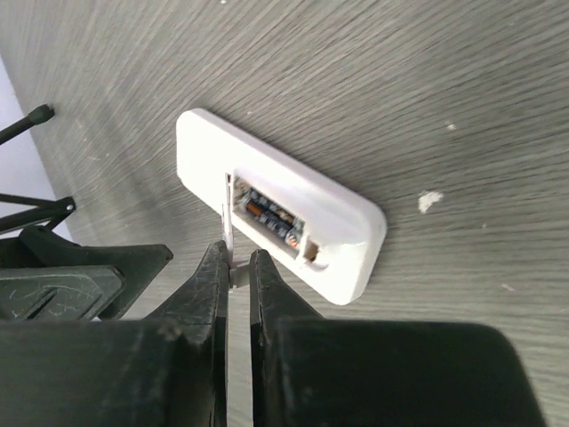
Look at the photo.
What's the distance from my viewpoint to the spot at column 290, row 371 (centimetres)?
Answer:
4.1 centimetres
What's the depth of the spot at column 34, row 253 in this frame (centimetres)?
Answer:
27.2 centimetres
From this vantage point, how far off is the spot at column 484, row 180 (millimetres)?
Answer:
127 millimetres
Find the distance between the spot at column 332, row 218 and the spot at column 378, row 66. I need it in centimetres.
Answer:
5.7 centimetres
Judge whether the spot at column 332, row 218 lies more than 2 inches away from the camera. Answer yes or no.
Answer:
yes
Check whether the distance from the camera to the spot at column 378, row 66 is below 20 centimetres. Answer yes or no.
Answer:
yes
